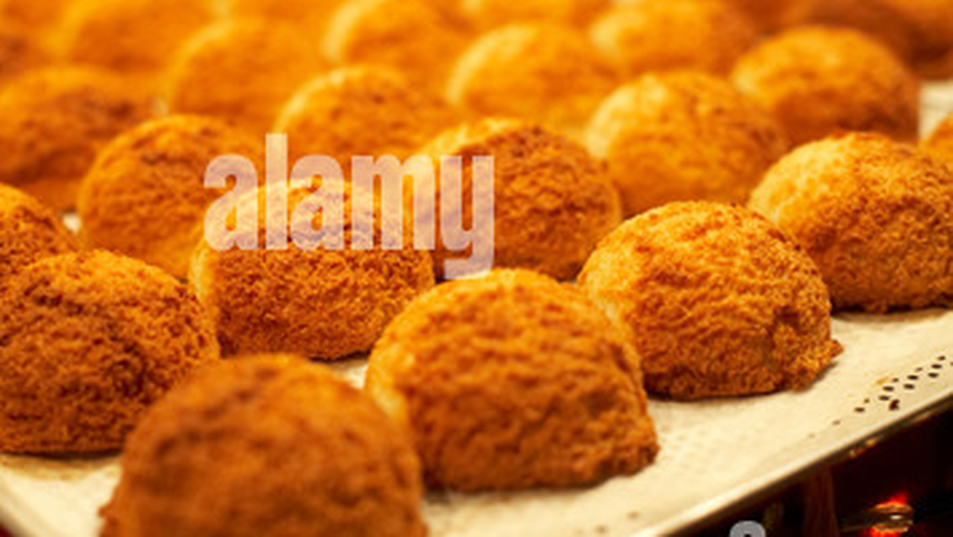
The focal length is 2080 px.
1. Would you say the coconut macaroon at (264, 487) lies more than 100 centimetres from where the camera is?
nope
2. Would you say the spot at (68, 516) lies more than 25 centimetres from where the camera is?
yep
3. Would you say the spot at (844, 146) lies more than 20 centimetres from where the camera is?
yep
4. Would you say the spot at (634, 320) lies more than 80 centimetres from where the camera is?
nope
